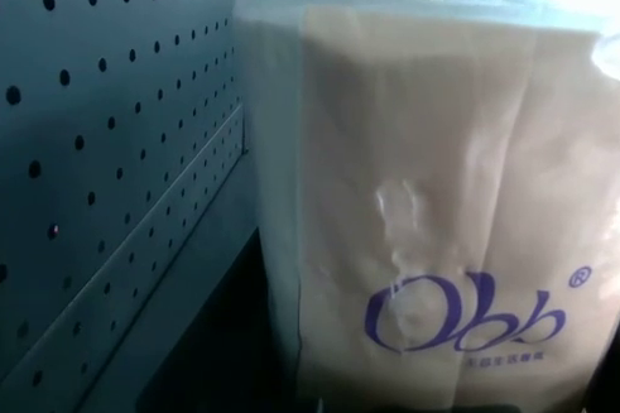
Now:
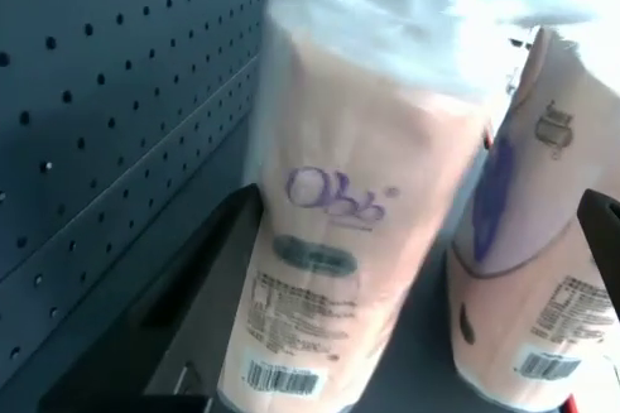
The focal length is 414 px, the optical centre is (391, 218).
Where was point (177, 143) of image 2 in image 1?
[163, 215]
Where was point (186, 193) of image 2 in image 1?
[175, 275]
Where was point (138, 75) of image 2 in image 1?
[122, 134]
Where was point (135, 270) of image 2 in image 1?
[123, 391]
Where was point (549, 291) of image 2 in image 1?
out of view
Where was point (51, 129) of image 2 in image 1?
[11, 217]
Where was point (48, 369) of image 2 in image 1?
out of view
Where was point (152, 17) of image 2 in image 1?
[138, 61]
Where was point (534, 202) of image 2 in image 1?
out of view
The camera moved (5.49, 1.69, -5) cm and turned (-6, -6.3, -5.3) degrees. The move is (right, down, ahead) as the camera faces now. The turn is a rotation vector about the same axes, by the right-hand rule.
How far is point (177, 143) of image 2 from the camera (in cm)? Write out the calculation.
In image 1: (163, 215)
Lens distortion: small
Without the rotation = (163, 215) rotated by (6, 6.3, 5.3) degrees = (221, 155)
Shift in x = 221 - 177 = 44 px
Pixels from centre = 221 - 391 = -170 px
Depth = (focal length × move right - pixels from centre × move ahead) / shift = (414 × 5.49 - (-170) × (-5)) / 44 = (2272.86 - 850) / 44 = 1422.86 / 44 = 32.3 cm
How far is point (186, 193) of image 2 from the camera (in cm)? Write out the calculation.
In image 1: (175, 275)
Lens distortion: small
Without the rotation = (175, 275) rotated by (6, 6.3, 5.3) degrees = (229, 213)
Shift in x = 229 - 186 = 43 px
Pixels from centre = 229 - 391 = -162 px
Depth = (focal length × move right - pixels from centre × move ahead) / shift = (414 × 5.49 - (-162) × (-5)) / 43 = (2272.86 - 810) / 43 = 1462.86 / 43 = 34.0 cm
